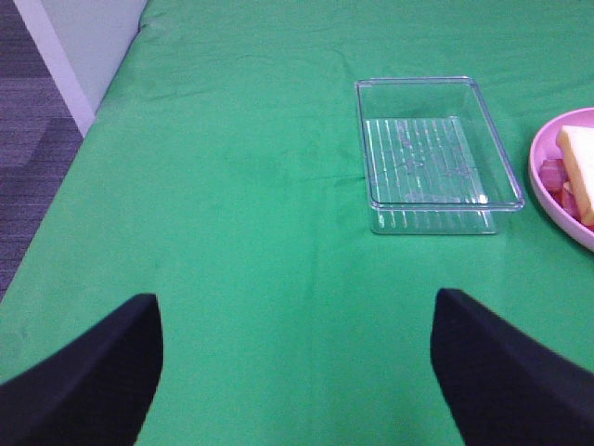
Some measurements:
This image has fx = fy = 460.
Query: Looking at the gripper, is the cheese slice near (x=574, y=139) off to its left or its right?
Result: Right.
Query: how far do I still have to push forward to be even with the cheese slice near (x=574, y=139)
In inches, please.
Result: 13.3 inches.
